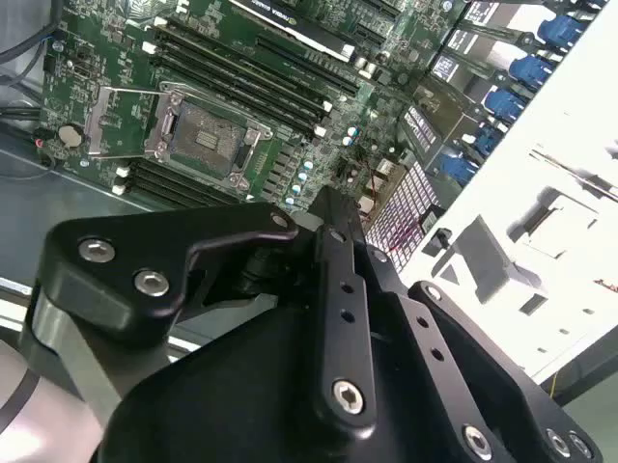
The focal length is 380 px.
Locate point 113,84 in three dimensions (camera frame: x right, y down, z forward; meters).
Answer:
(-0.166, -0.123, 0.324)

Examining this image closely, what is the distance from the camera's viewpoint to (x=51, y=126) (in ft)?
1.133

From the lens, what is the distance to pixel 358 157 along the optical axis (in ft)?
1.144

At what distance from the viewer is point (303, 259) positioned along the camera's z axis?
0.115m

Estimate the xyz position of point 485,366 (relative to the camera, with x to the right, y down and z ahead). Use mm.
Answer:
(46, 36, 98)

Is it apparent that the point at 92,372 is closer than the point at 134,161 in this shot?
Yes

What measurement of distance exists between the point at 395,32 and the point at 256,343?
29.1 centimetres

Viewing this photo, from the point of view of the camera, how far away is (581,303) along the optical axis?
456mm

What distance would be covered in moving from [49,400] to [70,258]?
1.417 ft

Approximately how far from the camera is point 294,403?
0.223ft

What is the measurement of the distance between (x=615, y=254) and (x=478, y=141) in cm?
32.5

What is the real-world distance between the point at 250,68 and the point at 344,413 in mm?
303

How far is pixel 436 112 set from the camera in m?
0.256

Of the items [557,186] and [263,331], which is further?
[557,186]

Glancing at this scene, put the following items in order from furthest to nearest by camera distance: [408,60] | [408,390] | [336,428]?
[408,60], [408,390], [336,428]

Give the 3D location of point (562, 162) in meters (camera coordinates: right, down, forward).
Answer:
(0.240, -0.062, 0.357)

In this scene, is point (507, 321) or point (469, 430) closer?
point (469, 430)

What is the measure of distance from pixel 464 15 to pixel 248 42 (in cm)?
16.8

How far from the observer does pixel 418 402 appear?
7.6 centimetres

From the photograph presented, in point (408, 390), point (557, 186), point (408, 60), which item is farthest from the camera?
point (557, 186)

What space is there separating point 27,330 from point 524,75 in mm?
225

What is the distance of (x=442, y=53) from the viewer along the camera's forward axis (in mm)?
300

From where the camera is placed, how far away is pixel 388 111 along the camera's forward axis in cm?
32.9
